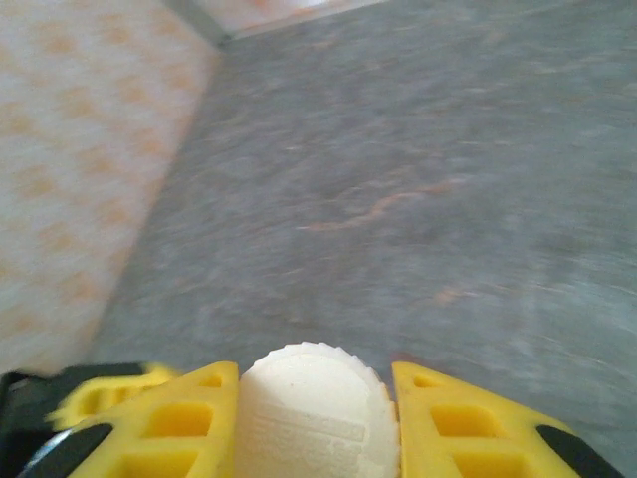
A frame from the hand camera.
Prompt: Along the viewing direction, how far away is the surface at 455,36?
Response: 16.0 in

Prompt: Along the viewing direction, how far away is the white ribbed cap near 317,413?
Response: 3.1 in

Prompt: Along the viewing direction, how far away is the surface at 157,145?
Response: 28.8 in

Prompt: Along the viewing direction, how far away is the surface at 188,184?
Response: 24.5 in

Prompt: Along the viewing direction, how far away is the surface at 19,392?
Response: 7.0 in

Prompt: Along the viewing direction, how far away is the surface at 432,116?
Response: 15.3 in

